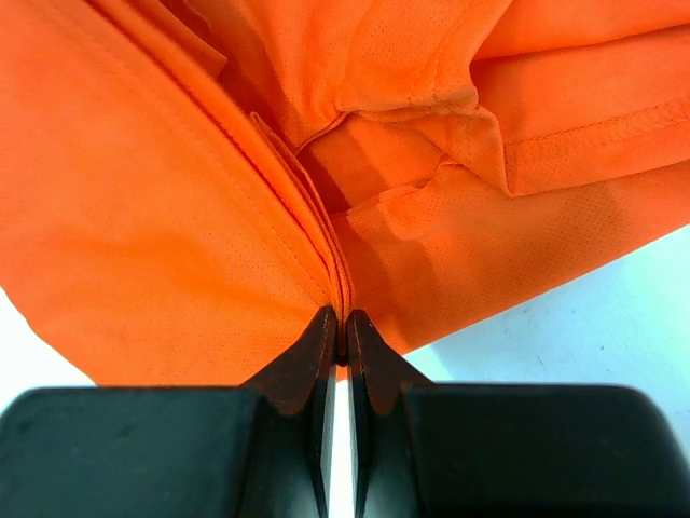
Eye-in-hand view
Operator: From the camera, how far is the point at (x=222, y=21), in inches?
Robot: around 6.0 in
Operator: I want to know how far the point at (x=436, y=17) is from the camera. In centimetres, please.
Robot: around 12.2 cm
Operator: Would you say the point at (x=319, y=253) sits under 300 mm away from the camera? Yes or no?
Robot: yes
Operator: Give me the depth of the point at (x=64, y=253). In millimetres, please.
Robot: around 190 mm
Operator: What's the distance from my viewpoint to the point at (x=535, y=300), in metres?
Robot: around 0.168 m
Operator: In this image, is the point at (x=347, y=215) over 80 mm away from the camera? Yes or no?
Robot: yes
